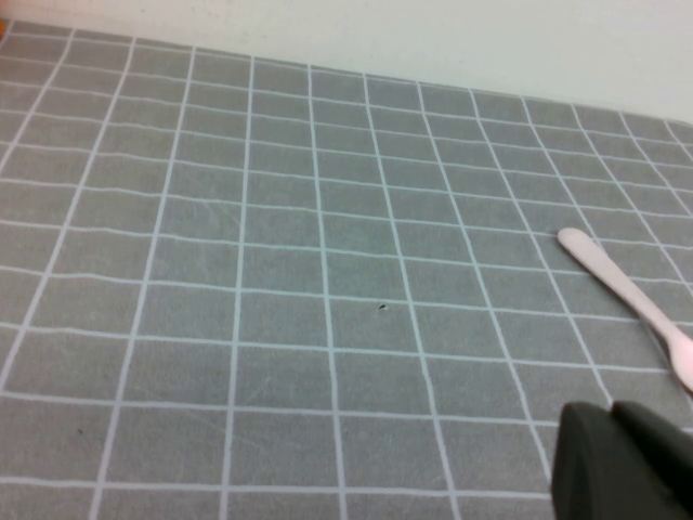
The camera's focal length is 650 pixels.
**Would you say the surface at (252,248) or the surface at (316,429) is farther from the camera? Reply in plain English.**
Looking at the surface at (252,248) and the surface at (316,429), the one further back is the surface at (252,248).

**What distance separates the pale cutlery handle near (623,290) from the camera (centimetres)? Reply in plain English.**
The pale cutlery handle near (623,290) is at a depth of 41 centimetres.

**How far back is the surface at (390,78) relative to the surface at (293,424), as seen by the camera (centimetres)? Reply in plain English.**
How much farther the surface at (390,78) is than the surface at (293,424) from the camera: 27 centimetres.

**In the actual world, the surface at (390,78) is how far from the pale cutlery handle near (623,290) (centimetres)? Reply in plain English.**
The 3D distance between the surface at (390,78) and the pale cutlery handle near (623,290) comes to 27 centimetres.

**Please report the distance between the lens and the surface at (383,88). In centimetres, please. Reply in plain English.**
The surface at (383,88) lies at roughly 55 centimetres from the camera.

**What's the distance to the surface at (419,152) from the camera position (centimetres)? Reply in plain English.**
Judging by eye, the surface at (419,152) is 49 centimetres from the camera.

**Tell me if the surface at (67,31) is beyond 90 centimetres from the camera. (Y/N)**
N

